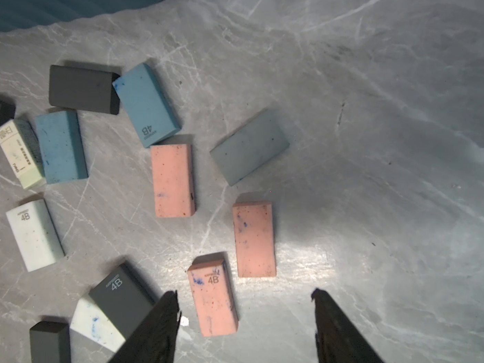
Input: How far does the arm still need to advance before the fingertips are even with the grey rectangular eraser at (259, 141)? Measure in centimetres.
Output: About 7.2 centimetres
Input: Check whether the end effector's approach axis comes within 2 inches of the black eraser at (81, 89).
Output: No
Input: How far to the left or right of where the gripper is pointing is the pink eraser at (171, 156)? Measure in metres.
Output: Left 0.049 metres
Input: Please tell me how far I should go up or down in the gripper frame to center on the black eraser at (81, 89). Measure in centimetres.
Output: Up 6.5 centimetres
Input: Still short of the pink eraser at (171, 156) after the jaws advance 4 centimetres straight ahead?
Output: Yes
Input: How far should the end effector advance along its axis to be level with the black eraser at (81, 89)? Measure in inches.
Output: About 3.7 inches
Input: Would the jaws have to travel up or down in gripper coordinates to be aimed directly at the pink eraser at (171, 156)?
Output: Up
